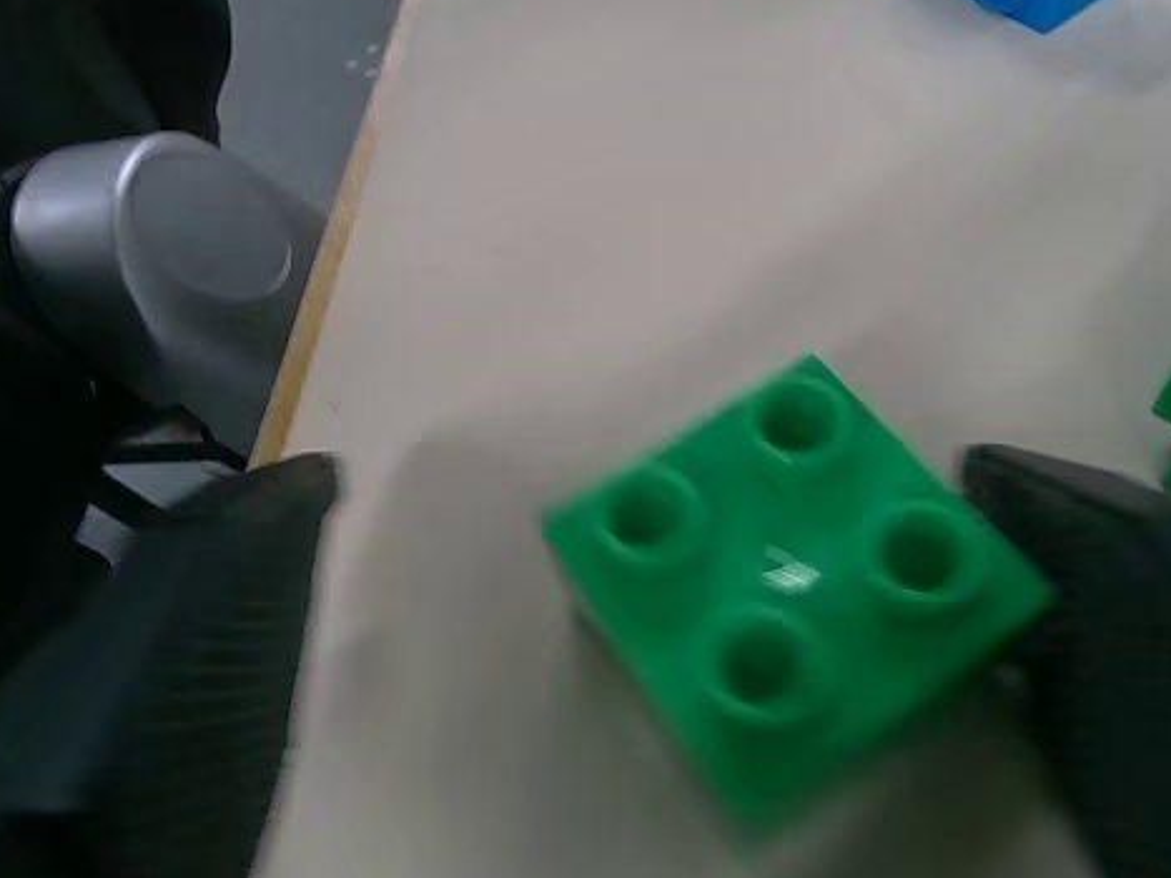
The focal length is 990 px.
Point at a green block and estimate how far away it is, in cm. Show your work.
Location: (781, 575)
Edges: (690, 431), (904, 722)
Span in pixels = sqrt((904 - 690)^2 + (722 - 431)^2) = 361 px
Physical span: about 3.0 cm
Depth = focal length * physical span / span in pixels = 990 * 3.0 / 361 = 8.2 cm
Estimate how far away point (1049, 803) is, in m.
0.083
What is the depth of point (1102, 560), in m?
0.076
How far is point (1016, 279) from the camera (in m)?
0.117
